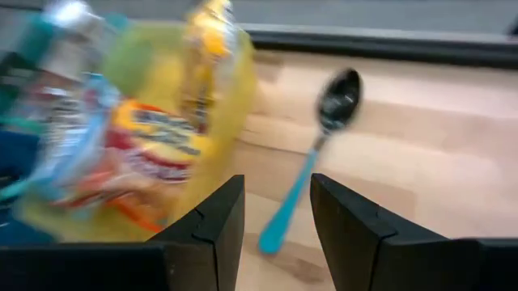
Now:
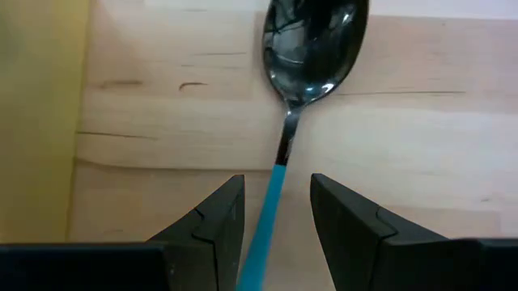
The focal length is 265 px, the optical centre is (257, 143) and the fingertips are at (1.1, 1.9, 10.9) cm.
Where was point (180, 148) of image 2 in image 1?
[275, 140]
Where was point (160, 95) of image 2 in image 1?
[273, 120]
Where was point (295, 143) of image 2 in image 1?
[324, 145]
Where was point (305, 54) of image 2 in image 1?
[333, 110]
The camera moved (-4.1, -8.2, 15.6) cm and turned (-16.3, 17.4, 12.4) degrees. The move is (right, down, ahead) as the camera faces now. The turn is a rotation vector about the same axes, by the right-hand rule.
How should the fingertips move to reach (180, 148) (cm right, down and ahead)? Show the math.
In image 1: (275, 140)
Lens distortion: small
Without the rotation = (275, 140) rotated by (16.3, -17.4, -12.4) degrees = (182, 66)
Disparity in y = 66 - 148 = -82 px
Pixels from centre = 66 - 143 = -77 px
Depth = (focal length × move down - pixels from centre × move ahead) / disparity = (265 × (-8.2) - (-77) × 15.6) / (-82) = (-2173 - (-1201.2)) / (-82) = -971.8 / (-82) = 11.9 cm
Right of the camera = (x - centre x) × depth / focal length = (180 - 257) × 11.9 / 265 = -3.5 cm
Down from the camera = (y - centre y) × depth / focal length = (148 - 143) × 11.9 / 265 = 0.2 cm
From the fingertips = (right, down, depth) - fingertips = (-3.5, 0.2, 11.9) - (1.1, 1.9, 10.9) = (-4.6, -1.7, 1.0) cm
If I closed now, would that point be between the fingertips? maybe
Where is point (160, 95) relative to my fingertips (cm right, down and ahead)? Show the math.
In image 1: (273, 120)
Lens distortion: small
Without the rotation = (273, 120) rotated by (16.3, -17.4, -12.4) degrees = (175, 44)
Disparity in y = 44 - 95 = -51 px
Pixels from centre = 44 - 143 = -99 px
Depth = (focal length × move down - pixels from centre × move ahead) / disparity = (265 × (-8.2) - (-99) × 15.6) / (-51) = (-2173 - (-1544.4)) / (-51) = -628.6 / (-51) = 12.3 cm
Right of the camera = (x - centre x) × depth / focal length = (160 - 257) × 12.3 / 265 = -4.5 cm
Down from the camera = (y - centre y) × depth / focal length = (95 - 143) × 12.3 / 265 = -2.2 cm
From the fingertips = (right, down, depth) - fingertips = (-4.5, -2.2, 12.3) - (1.1, 1.9, 10.9) = (-5.6, -4.1, 1.4) cm
If I closed now, would that point be between the fingertips? no
